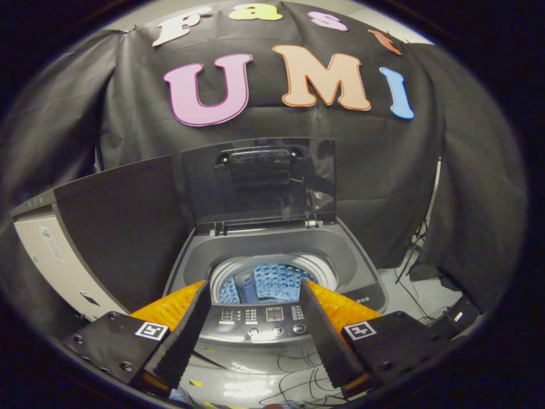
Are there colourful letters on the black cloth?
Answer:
yes
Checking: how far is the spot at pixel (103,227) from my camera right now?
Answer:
15 centimetres
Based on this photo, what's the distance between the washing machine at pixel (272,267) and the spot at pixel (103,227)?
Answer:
43 centimetres
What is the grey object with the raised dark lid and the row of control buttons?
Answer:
a washing machine
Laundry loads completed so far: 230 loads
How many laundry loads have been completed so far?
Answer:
230 loads
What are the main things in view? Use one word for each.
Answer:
washer, letters, cloth, gripper, cables
